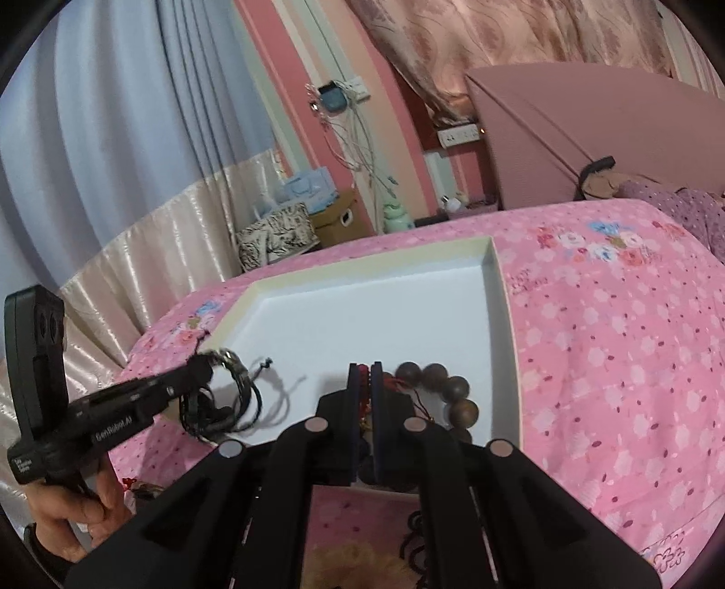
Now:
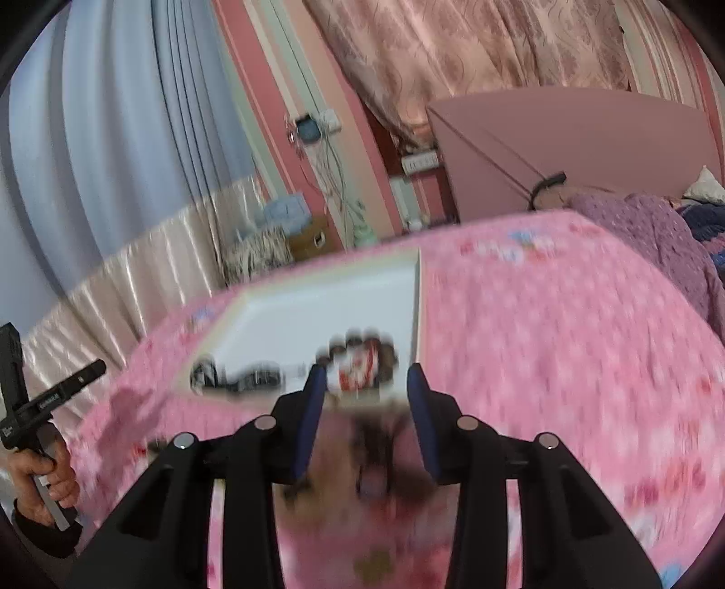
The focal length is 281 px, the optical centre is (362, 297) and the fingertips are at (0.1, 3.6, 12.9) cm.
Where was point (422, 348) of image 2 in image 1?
[515, 388]
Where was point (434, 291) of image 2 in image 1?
[516, 297]
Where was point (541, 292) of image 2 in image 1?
[649, 309]
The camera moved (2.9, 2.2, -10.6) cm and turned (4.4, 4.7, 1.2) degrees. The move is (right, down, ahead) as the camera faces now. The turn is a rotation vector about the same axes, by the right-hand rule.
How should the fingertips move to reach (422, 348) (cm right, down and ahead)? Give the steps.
Same point in image 1: (515, 388)
Lens distortion: too large to triangulate
Depth ≈ 26.2 cm
Right of the camera ≈ 5.8 cm
Down from the camera ≈ 4.9 cm
From the fingertips = (right, down, depth) - fingertips = (5.8, 4.9, 26.2) - (0.1, 3.6, 12.9) = (5.7, 1.3, 13.3) cm
Between the fingers? no
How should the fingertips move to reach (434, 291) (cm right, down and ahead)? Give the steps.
Same point in image 1: (516, 297)
Lens distortion: too large to triangulate
Depth ≈ 33.6 cm
Right of the camera = (x - centre x) * depth / focal length = (434 - 362) * 33.6 / 281 = 8.6 cm
Down from the camera = (y - centre y) * depth / focal length = (291 - 297) * 33.6 / 281 = -0.7 cm
From the fingertips = (right, down, depth) - fingertips = (8.6, -0.7, 33.6) - (0.1, 3.6, 12.9) = (8.5, -4.3, 20.7) cm
Between the fingers? no
